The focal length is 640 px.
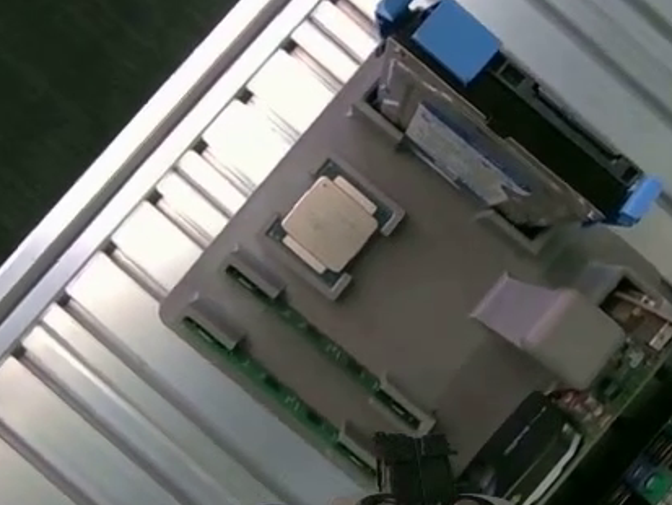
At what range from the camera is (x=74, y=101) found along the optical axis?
123.6cm

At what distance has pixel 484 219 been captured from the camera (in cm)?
36.6

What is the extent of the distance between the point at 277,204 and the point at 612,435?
237 millimetres

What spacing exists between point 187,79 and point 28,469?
0.246 meters

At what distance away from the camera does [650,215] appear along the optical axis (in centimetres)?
37.1

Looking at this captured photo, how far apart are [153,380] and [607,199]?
279mm

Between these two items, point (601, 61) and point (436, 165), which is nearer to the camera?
point (436, 165)

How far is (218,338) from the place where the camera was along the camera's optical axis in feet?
1.159

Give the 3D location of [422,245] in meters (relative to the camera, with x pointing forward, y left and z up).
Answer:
(0.369, -0.050, 0.004)

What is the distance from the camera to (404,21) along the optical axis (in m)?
0.222

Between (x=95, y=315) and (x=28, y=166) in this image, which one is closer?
(x=95, y=315)

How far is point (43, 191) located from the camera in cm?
123.9

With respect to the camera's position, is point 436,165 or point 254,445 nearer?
point 436,165

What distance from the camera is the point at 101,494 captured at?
1.274ft

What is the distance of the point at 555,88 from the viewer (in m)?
0.372

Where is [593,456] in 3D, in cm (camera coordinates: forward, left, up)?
(36.9, -15.0, -11.9)

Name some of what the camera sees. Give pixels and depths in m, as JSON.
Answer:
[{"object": "hard drive", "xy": [513, 150], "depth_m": 0.228}, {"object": "square chip", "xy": [331, 220], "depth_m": 0.357}, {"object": "grey holder", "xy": [433, 290], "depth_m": 0.369}, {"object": "ram", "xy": [269, 382], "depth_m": 0.360}]

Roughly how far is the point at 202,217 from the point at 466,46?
0.214 meters
